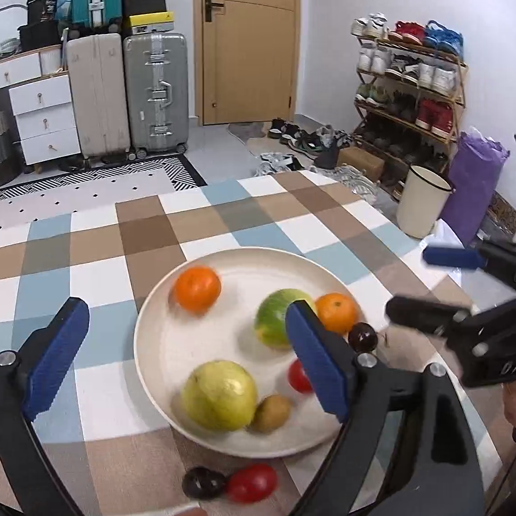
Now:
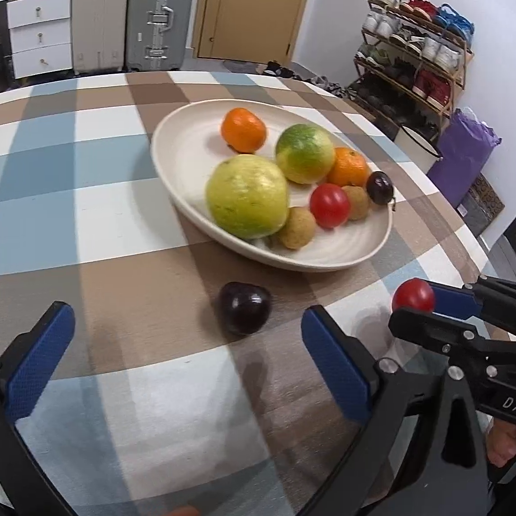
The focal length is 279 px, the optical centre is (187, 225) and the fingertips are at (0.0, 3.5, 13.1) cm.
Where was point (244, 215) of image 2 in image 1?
[216, 420]
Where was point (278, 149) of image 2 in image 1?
[256, 325]
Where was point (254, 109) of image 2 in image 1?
[239, 258]
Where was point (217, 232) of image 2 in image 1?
[190, 438]
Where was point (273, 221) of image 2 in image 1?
[242, 422]
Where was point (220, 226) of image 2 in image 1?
[196, 428]
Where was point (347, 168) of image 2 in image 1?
[331, 319]
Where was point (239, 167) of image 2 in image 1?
[209, 380]
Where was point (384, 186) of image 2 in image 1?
[366, 339]
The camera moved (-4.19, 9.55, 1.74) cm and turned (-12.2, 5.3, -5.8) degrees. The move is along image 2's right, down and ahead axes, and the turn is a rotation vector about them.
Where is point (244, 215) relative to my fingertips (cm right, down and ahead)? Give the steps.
Same point in image 1: (216, 420)
Lens distortion: too large to triangulate
Depth by eye: about 14.8 cm
Right of the camera = (x - centre x) * depth / focal length = (244 - 187) * 14.8 / 279 = 3.0 cm
Down from the camera = (y - centre y) * depth / focal length = (215 - 225) * 14.8 / 279 = -0.5 cm
Offset = (right, down, depth) - fingertips = (3.0, -0.5, 14.8) - (0.0, 3.5, 13.1) = (3.0, -4.0, 1.7) cm
Would the fingertips close on that exact spot? no
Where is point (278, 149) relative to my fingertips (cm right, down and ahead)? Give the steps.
Same point in image 1: (256, 325)
Lens distortion: too large to triangulate
Depth by eye: about 20.9 cm
Right of the camera: about 7.3 cm
Down from the camera: about -6.0 cm
Offset = (right, down, depth) - fingertips = (7.3, -6.0, 20.9) - (0.0, 3.5, 13.1) = (7.3, -9.5, 7.8) cm
Would the fingertips close on that exact spot? no
